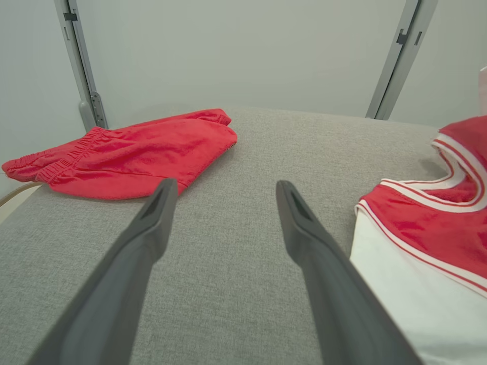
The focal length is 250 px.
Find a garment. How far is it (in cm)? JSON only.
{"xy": [111, 165], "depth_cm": 28.7}
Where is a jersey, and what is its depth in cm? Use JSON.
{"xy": [463, 219], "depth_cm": 21.8}
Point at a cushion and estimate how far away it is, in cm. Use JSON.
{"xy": [226, 311], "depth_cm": 18.3}
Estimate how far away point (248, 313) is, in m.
0.182
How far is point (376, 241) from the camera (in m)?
0.205
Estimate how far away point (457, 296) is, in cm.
17.2
